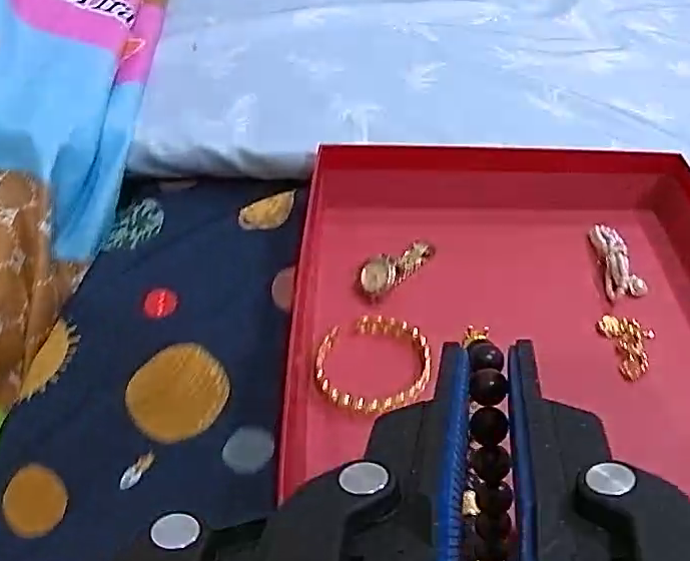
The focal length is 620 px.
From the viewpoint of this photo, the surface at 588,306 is 33.5 cm away.
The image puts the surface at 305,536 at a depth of 7.5 cm.
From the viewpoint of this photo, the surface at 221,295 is 35.1 cm away.
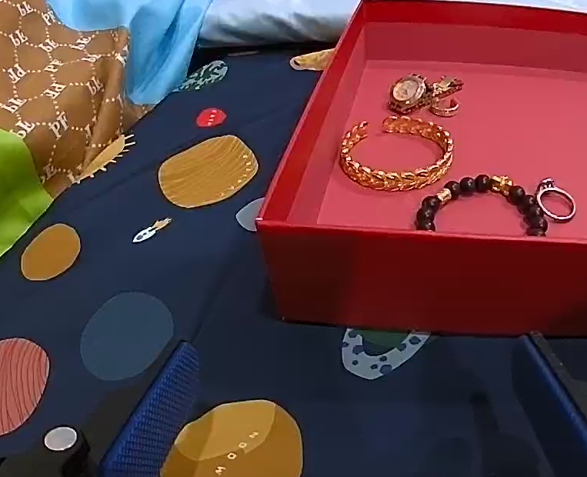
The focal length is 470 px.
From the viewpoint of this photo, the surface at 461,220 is 19.9 cm away.
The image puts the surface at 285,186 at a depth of 16.3 cm.
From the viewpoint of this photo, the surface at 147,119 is 31.5 cm away.
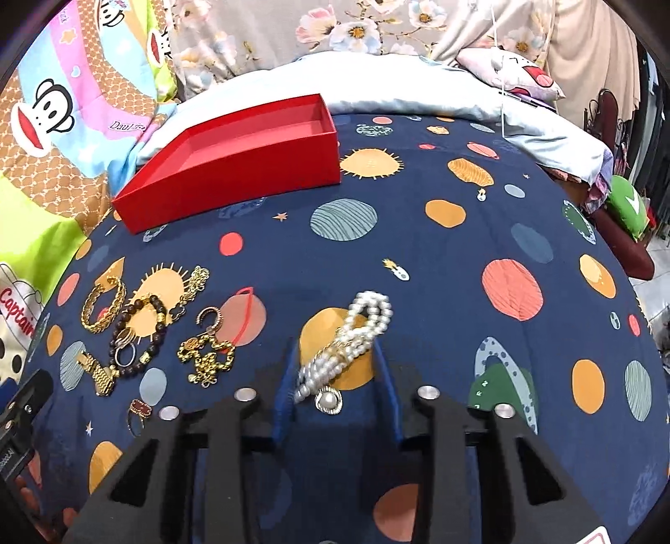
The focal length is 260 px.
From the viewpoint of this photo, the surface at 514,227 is 17.4 cm away.
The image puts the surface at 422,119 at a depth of 35.6 cm.
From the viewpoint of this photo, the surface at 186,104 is 63.4 cm away.
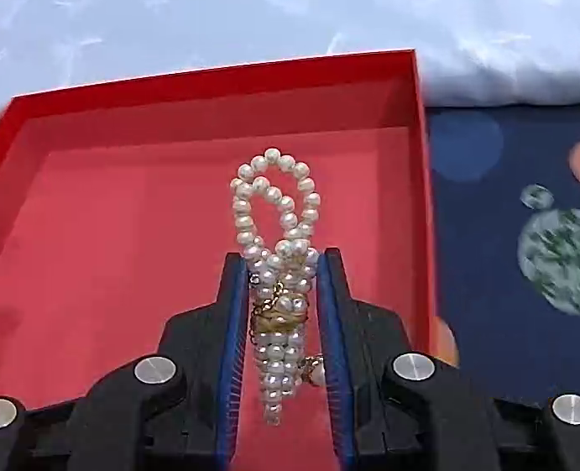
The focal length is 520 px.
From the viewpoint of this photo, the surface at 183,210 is 26.6 cm away.
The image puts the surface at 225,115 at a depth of 27.1 cm.
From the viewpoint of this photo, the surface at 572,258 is 20.3 cm away.
